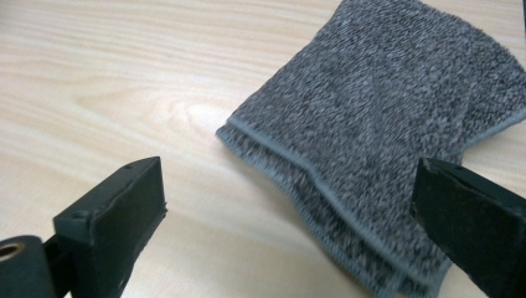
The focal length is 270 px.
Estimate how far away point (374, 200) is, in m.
0.134
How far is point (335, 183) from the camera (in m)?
0.140
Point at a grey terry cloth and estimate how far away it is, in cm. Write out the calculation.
Location: (401, 88)
Edge pixels: (311, 228), (493, 41)
Size in the image = √((493 - 311)² + (228 - 41)²) = 261 px
True size ≈ 14.2 cm
Distance = focal length · true size / size in the image = 270 · 14.2 / 261 = 14.7 cm
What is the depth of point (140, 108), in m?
0.195
